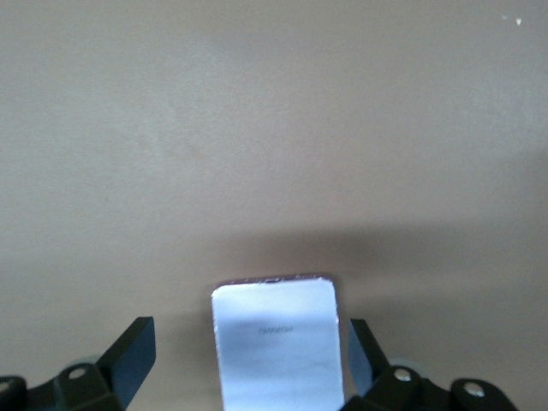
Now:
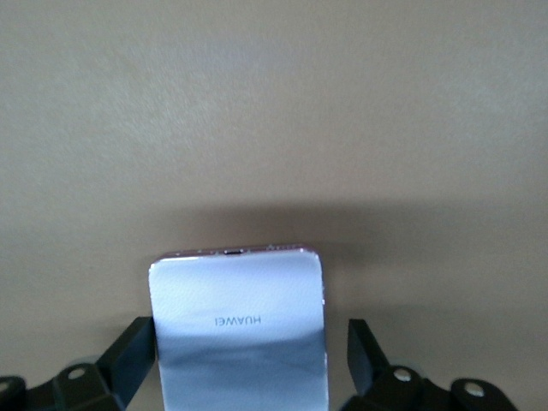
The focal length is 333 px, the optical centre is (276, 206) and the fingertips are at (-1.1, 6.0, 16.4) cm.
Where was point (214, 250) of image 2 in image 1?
[258, 279]
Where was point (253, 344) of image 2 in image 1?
[287, 347]
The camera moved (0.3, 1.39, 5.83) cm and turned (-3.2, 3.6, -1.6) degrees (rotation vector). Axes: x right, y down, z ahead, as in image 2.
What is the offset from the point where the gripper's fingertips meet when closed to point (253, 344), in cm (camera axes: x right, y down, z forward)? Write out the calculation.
Match in image 1: (287, 347)
Lens distortion: small
With the camera's turn undone = (287, 347) rotated by (3.2, -3.6, 1.6) degrees = (262, 326)
Shift in y = 326 - 344 = -18 px
Pixels from centre = 326 - 206 = 120 px
Depth = (focal length * move down - pixels from centre * move ahead) / shift = (333 * 1.39 - 120 * 5.83) / (-18) = (462.87 - 699.6) / (-18) = -236.73 / (-18) = 13.2 cm
Right of the camera = (x - centre x) * depth / focal length = (253 - 276) * 13.2 / 333 = -0.9 cm
Down from the camera = (y - centre y) * depth / focal length = (344 - 206) * 13.2 / 333 = 5.5 cm
From the fingertips = (right, down, depth) - fingertips = (-0.9, 5.5, 13.2) - (-1.1, 6.0, 16.4) = (0.2, -0.5, -3.2) cm
Between the fingers? maybe
